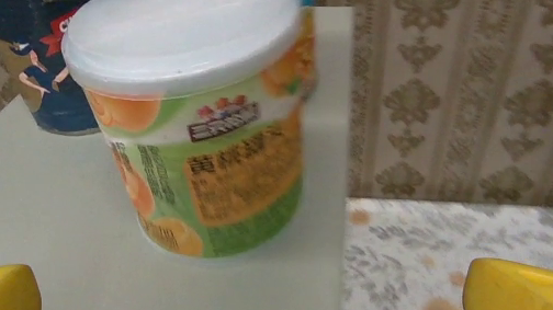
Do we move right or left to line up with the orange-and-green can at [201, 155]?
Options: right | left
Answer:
left
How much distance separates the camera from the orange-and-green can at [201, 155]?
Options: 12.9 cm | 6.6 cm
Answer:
12.9 cm
